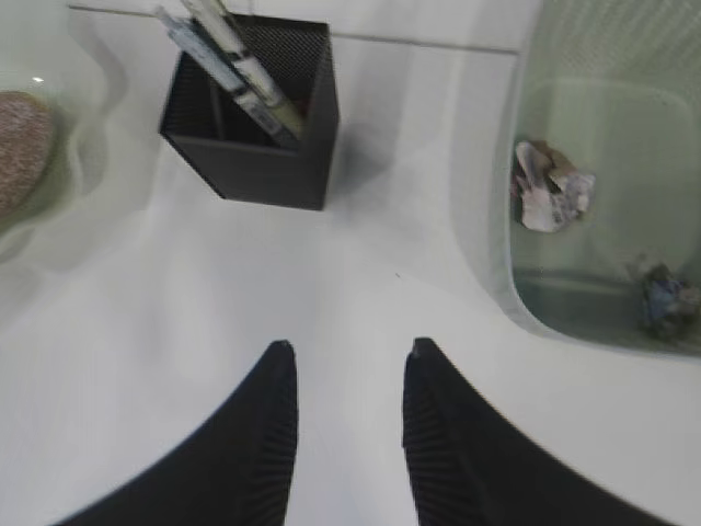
**Distance of the surface at (463, 411) from the lens?**
8.6 centimeters

**Can you tell how far the surface at (2, 436) is from the camera?**
33.8 centimeters

**The surface at (13, 421) — depth?**
33.9 centimeters

